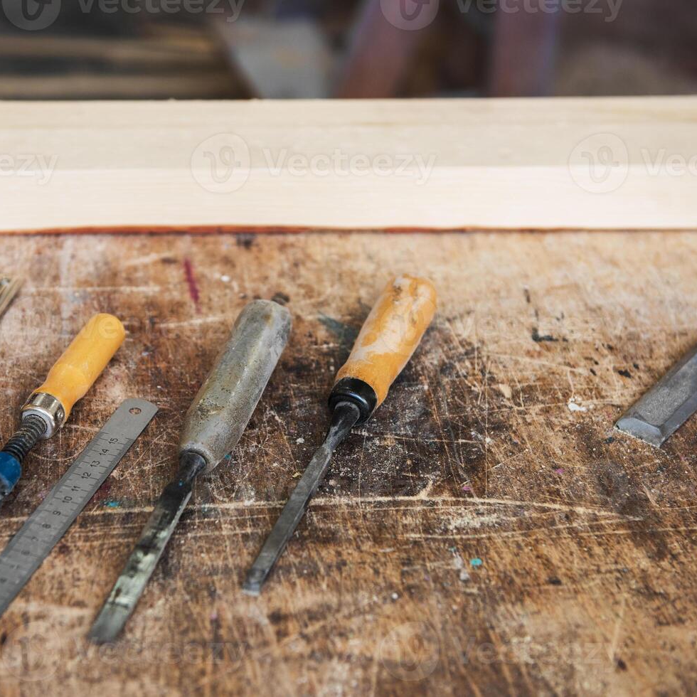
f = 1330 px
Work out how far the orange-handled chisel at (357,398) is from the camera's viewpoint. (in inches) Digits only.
25.2
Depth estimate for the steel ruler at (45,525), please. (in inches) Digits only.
23.5
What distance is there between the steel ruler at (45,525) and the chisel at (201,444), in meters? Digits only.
0.079
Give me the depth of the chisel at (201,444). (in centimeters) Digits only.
61.3
